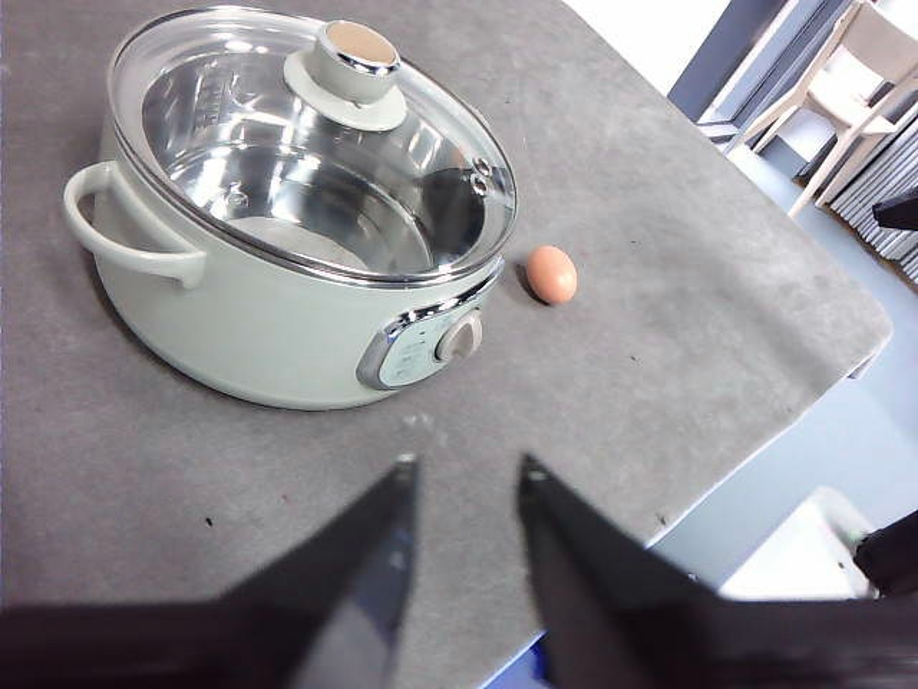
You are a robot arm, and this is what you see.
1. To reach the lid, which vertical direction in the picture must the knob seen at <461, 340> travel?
Up
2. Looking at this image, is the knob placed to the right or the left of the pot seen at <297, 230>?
Right
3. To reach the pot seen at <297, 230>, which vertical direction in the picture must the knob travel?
Up
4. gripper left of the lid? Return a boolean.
False
